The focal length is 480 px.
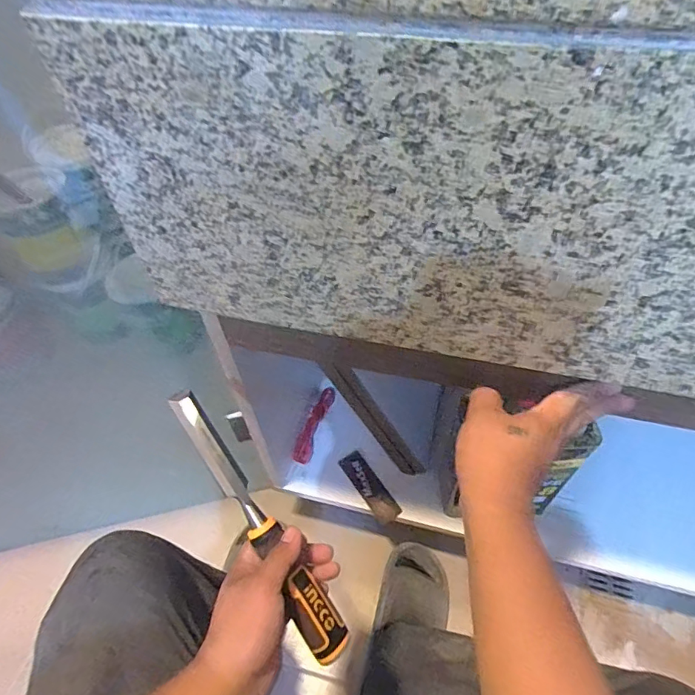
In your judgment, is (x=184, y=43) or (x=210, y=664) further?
(x=210, y=664)

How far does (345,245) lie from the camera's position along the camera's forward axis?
0.33 meters

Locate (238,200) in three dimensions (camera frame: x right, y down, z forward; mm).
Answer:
(-73, -99, 325)

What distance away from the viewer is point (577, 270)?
29.7 centimetres

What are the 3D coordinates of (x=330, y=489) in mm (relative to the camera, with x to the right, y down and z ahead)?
(-30, 254, 863)

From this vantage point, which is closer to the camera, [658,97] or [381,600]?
[658,97]

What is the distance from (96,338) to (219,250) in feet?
3.44

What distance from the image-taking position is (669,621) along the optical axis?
33.25 inches

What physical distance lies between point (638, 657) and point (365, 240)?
894mm

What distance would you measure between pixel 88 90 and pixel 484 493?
37.0 centimetres

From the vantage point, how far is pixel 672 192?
245mm

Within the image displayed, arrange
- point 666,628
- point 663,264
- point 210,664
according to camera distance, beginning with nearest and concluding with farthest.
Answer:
point 663,264 < point 210,664 < point 666,628

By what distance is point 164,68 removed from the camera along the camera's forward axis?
26.6 centimetres

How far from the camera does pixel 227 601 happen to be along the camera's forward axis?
382mm

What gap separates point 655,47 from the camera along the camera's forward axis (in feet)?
0.67

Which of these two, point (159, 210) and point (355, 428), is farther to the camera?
point (355, 428)

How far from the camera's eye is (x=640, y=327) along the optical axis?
31.9 cm

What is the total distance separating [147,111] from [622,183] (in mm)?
270

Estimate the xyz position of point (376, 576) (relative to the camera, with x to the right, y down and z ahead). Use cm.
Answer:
(5.3, 41.8, 88.2)

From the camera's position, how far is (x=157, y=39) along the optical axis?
254mm

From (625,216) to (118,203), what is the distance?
336mm

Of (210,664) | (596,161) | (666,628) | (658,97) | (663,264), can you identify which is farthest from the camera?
(666,628)

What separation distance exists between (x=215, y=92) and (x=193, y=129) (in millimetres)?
32
